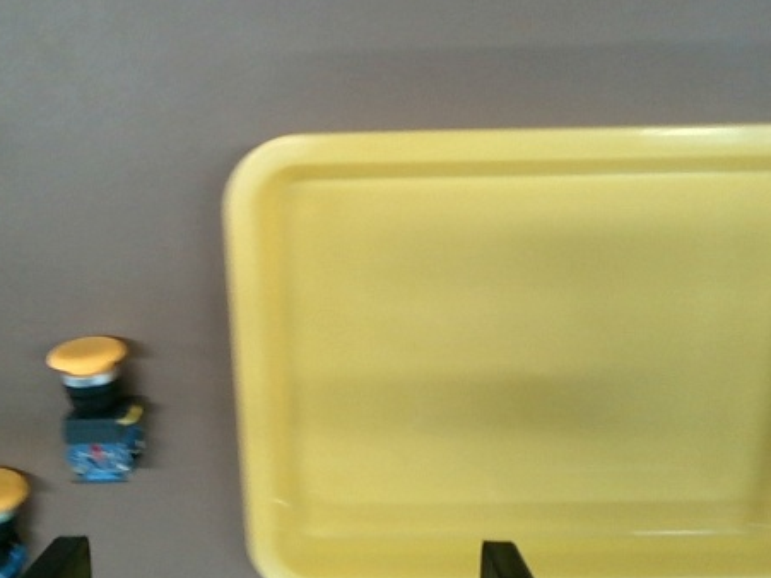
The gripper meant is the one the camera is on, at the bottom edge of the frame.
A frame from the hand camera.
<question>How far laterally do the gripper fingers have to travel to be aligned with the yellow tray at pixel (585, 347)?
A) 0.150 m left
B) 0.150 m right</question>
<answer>B</answer>
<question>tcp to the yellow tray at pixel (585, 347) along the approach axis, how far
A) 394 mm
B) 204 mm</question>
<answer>B</answer>
